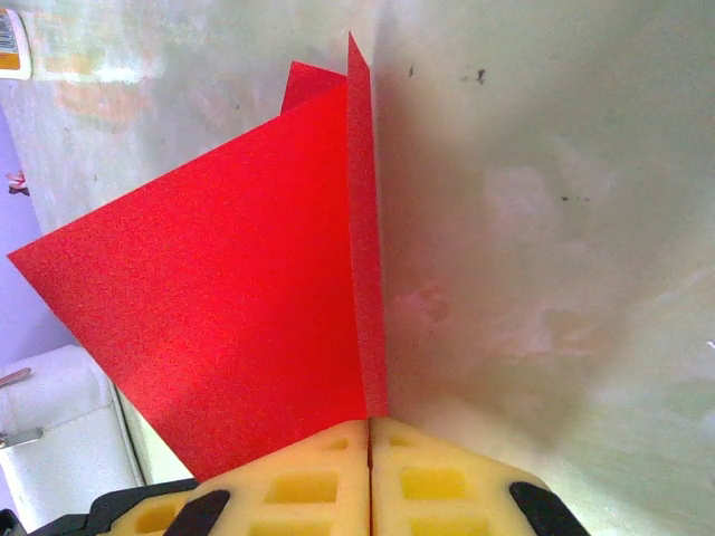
<question>Give the up/down error between the gripper's forward axis and the paper @ (227, 302), measured in the wrist camera view. Use cm.</question>
<answer>2.5 up</answer>
<question>The paper @ (227, 302), left or right of the fingertips, and how much, in cm?</question>
<answer>3.1 left</answer>
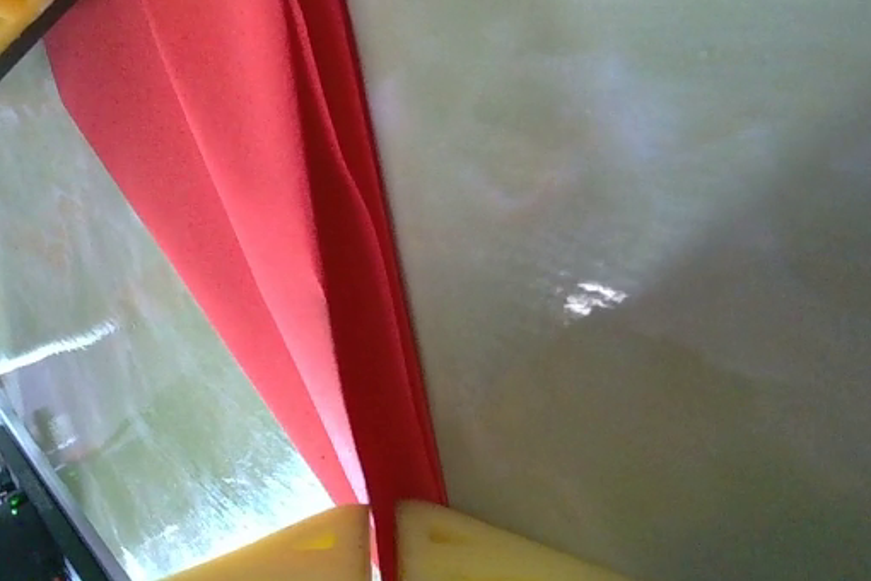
<question>Give the up/down error between the gripper's forward axis and the red sheet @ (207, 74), measured in the wrist camera view. Use cm.</question>
<answer>5.8 up</answer>
<question>The red sheet, left or right of the fingertips, and how much, in cm?</question>
<answer>2.5 left</answer>
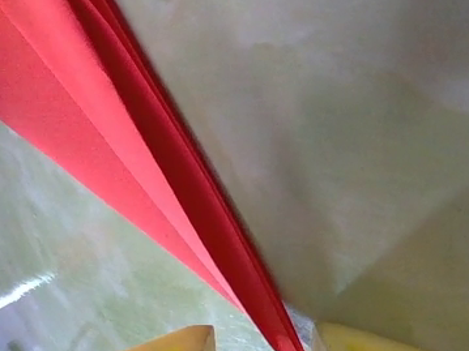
<question>Give the up/down error between the gripper's forward axis and the red sheet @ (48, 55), measured in the wrist camera view. Use cm.</question>
<answer>4.3 up</answer>
<question>The red sheet, left or right of the fingertips, and how much, in cm?</question>
<answer>4.8 left</answer>
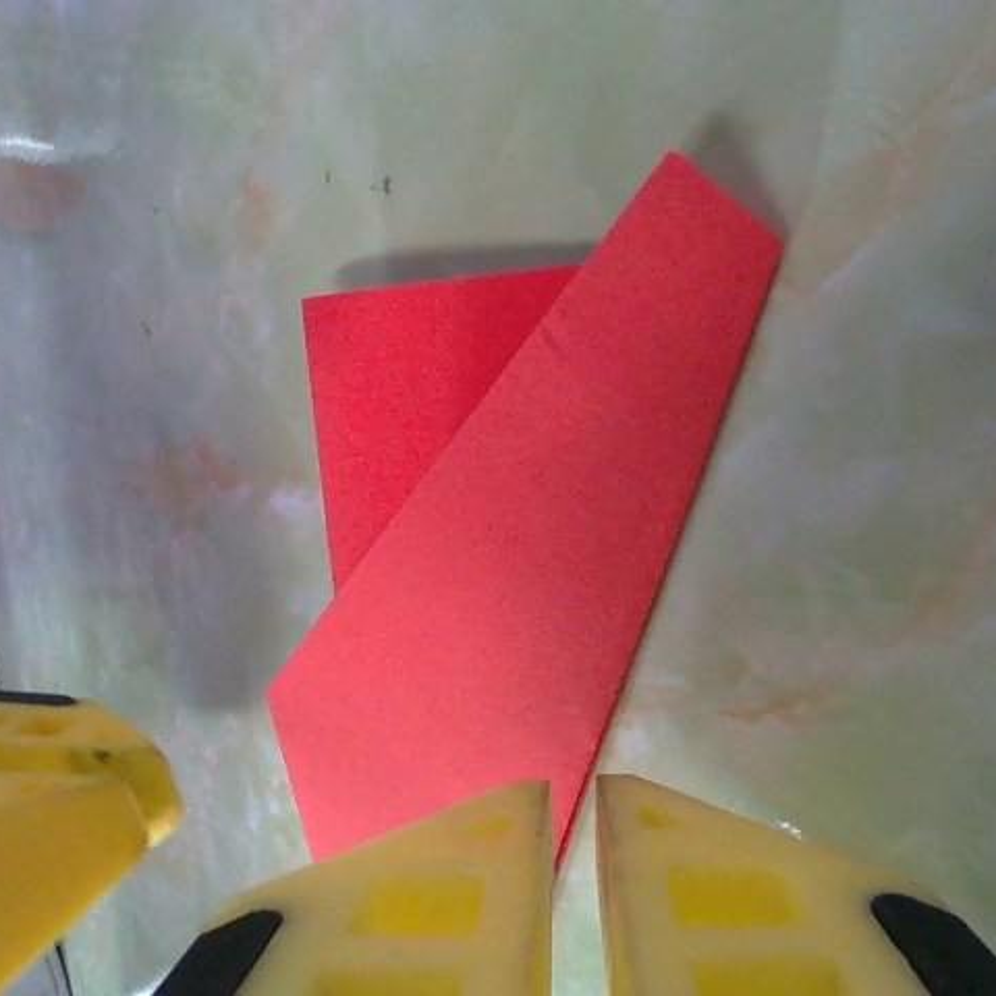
<question>Give the up/down error between the gripper's forward axis and the paper @ (461, 673), measured in the wrist camera view. Use cm.</question>
<answer>0.2 up</answer>
<question>The paper @ (461, 673), left or right of the fingertips, and how much, in cm?</question>
<answer>1.5 left</answer>
